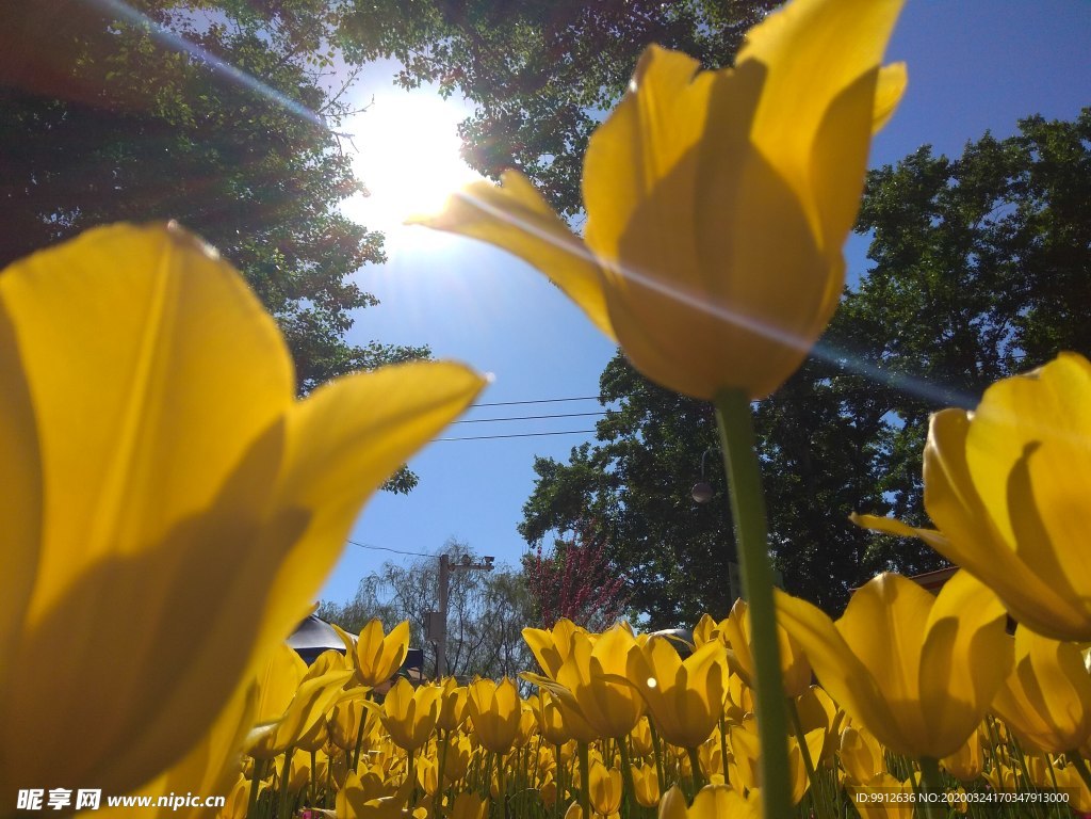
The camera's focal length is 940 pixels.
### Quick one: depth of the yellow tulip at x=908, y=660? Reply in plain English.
271 mm or so.

